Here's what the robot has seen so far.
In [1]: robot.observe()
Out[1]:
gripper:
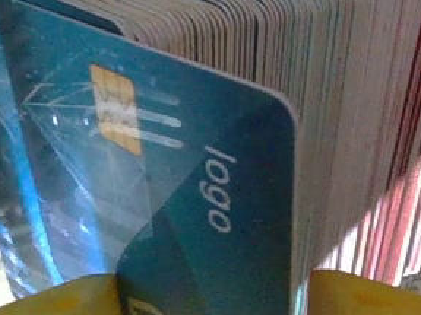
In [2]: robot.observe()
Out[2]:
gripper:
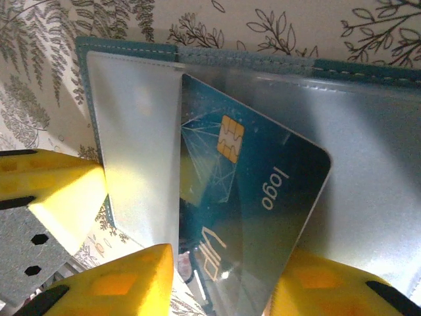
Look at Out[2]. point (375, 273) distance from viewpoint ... 70 mm
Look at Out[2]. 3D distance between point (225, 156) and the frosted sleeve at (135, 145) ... 50 mm
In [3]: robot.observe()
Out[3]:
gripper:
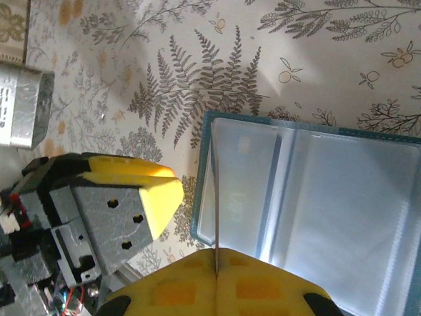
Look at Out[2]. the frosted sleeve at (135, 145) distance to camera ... 107 mm
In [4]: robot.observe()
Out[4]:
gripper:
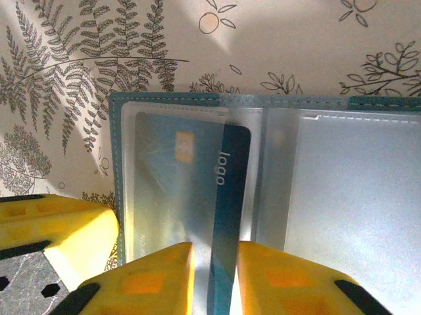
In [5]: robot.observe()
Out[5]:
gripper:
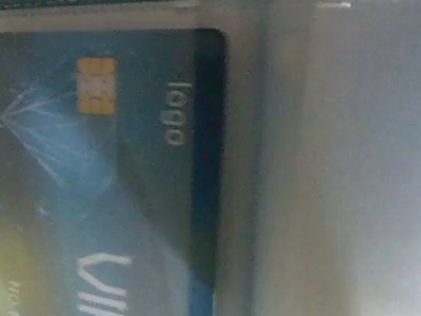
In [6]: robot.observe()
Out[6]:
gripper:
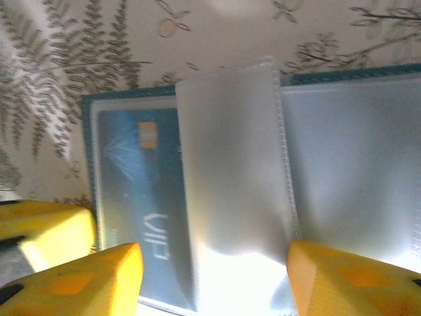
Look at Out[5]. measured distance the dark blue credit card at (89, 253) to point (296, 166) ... 45 mm
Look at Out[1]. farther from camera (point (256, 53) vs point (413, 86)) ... point (413, 86)
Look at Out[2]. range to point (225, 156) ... 72 mm
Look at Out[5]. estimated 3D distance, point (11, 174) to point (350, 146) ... 69 mm
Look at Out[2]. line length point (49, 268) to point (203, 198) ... 85 mm
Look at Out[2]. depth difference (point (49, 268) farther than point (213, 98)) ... 43 mm
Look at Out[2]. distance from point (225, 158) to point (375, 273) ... 52 mm
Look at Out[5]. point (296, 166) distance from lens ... 99 mm
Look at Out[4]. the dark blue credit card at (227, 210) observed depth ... 91 mm
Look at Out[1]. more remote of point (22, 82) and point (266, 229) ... point (22, 82)
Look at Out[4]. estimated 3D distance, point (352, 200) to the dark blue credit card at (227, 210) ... 40 mm
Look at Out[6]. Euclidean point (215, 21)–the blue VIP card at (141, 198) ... 79 mm
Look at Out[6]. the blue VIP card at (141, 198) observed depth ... 111 mm
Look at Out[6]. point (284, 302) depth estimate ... 92 mm
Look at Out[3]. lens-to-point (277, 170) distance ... 174 mm
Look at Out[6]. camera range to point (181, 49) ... 109 mm
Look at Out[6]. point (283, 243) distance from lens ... 90 mm
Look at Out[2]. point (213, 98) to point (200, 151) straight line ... 18 mm
